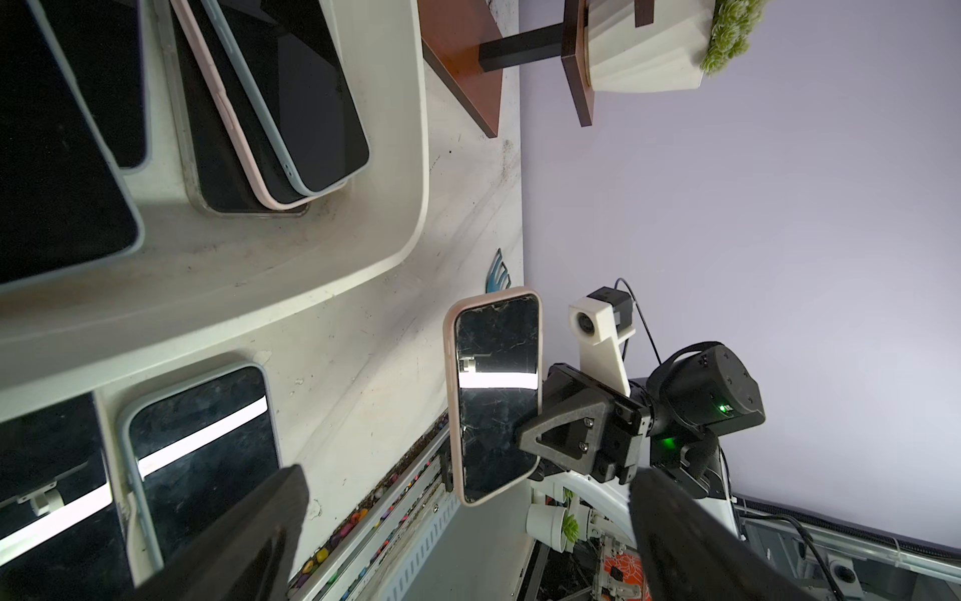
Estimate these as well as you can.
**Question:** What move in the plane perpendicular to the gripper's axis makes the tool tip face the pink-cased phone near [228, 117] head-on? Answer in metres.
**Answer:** 0.137 meters to the left and 0.086 meters up to line up with the pink-cased phone near [228, 117].

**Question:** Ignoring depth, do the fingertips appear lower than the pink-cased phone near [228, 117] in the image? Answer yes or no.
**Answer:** Yes.

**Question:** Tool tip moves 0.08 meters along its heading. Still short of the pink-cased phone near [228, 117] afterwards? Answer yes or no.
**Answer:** yes

